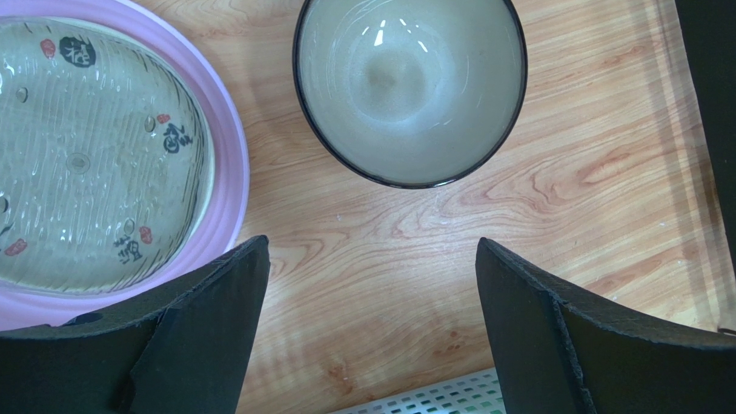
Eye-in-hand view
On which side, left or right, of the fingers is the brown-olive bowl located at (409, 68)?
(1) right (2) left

1

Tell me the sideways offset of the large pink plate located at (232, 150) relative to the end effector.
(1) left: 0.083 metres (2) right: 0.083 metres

1

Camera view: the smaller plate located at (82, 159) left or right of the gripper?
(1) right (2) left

2

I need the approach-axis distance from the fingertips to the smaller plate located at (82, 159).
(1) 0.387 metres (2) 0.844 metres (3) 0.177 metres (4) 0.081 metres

4

